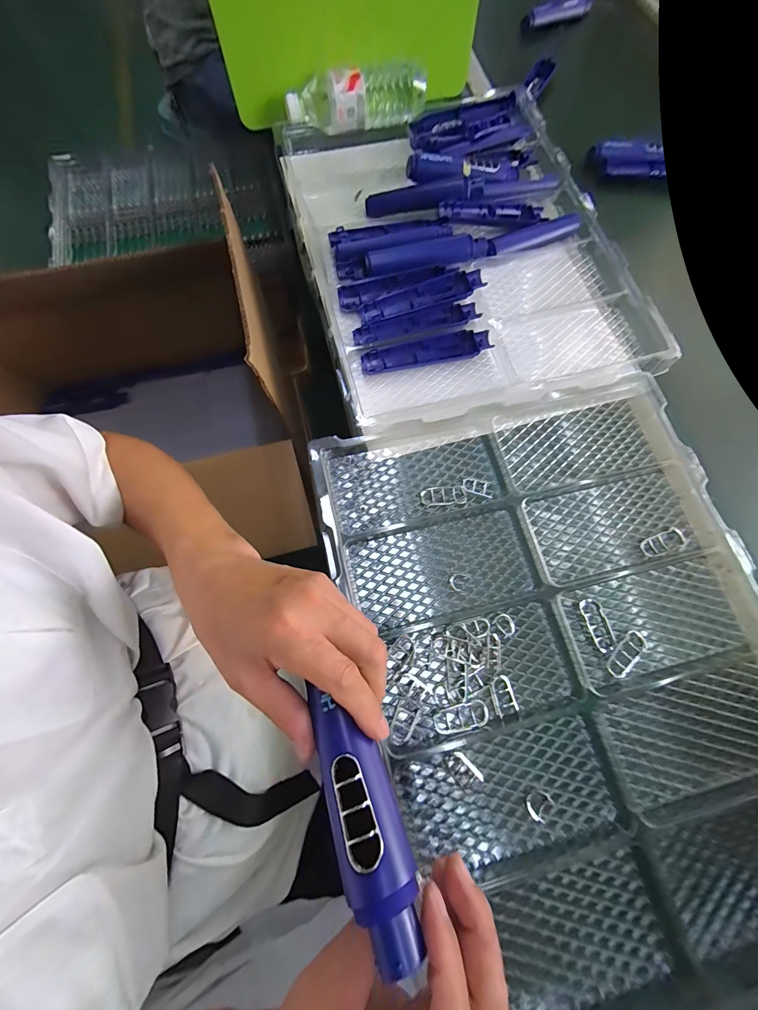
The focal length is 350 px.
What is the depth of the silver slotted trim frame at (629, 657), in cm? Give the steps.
Edges: (641, 633), (611, 675)
Real span ≈ 5.3 cm
Span in the image = sqrt((641 - 611)^2 + (675 - 633)^2) = 52 px
Distance from the camera = focal length * real span / span in the image = 350 * 5.3 / 52 = 35.7 cm
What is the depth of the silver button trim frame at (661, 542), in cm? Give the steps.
Edges: (642, 554), (685, 534)
Real span ≈ 5.4 cm
Span in the image = sqrt((685 - 642)^2 + (554 - 534)^2) = 47 px
Distance from the camera = focal length * real span / span in the image = 350 * 5.4 / 47 = 40.2 cm
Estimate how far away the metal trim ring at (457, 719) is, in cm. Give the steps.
Edges: (434, 726), (489, 711)
Real span ≈ 5.5 cm
Span in the image = sqrt((489 - 434)^2 + (726 - 711)^2) = 57 px
Distance from the camera = focal length * real span / span in the image = 350 * 5.5 / 57 = 33.8 cm
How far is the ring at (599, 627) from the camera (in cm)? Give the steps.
Edges: (583, 598), (608, 656)
Real span ≈ 6.6 cm
Span in the image = sqrt((608 - 583)^2 + (656 - 598)^2) = 63 px
Distance from the camera = focal length * real span / span in the image = 350 * 6.6 / 63 = 36.7 cm
